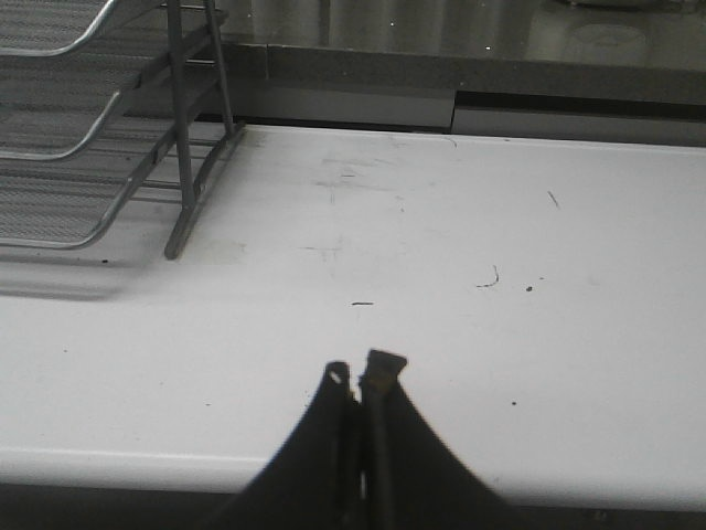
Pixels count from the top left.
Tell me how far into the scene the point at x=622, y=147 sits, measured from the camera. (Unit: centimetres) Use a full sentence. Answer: In camera coordinates, the point at x=622, y=147 has a depth of 67 centimeters.
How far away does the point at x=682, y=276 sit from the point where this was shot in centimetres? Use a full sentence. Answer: From the lens, the point at x=682, y=276 is about 44 centimeters away.
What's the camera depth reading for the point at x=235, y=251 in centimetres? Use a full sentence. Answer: The camera is separated from the point at x=235, y=251 by 44 centimeters.
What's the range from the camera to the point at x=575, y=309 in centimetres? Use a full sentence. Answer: The camera sees the point at x=575, y=309 at a depth of 40 centimeters.
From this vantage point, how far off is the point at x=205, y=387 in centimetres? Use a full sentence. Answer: From where the picture was taken, the point at x=205, y=387 is about 32 centimeters away.
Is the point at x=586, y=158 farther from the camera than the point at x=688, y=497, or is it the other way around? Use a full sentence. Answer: From the camera's viewpoint, the farther of the point at x=586, y=158 and the point at x=688, y=497 is the point at x=586, y=158.
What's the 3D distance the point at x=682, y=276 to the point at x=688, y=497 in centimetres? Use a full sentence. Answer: Measured point to point, the point at x=682, y=276 and the point at x=688, y=497 are 22 centimeters apart.
